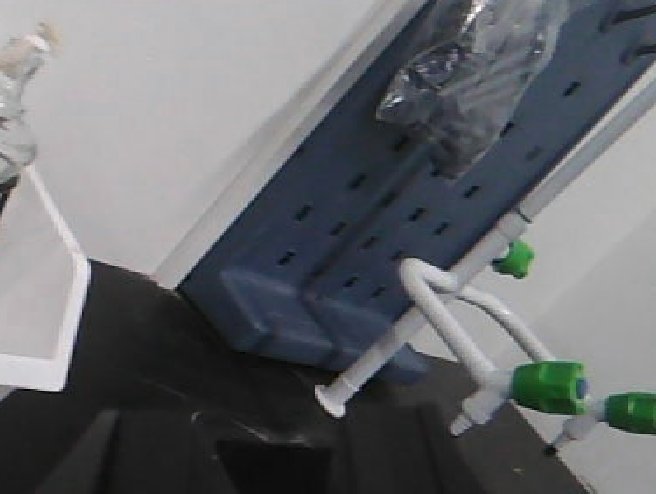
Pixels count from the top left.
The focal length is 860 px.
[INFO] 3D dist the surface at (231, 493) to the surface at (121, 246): 0.270 meters
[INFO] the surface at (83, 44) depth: 0.635 meters
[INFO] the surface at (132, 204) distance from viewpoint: 0.781 meters
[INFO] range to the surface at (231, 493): 0.671 meters
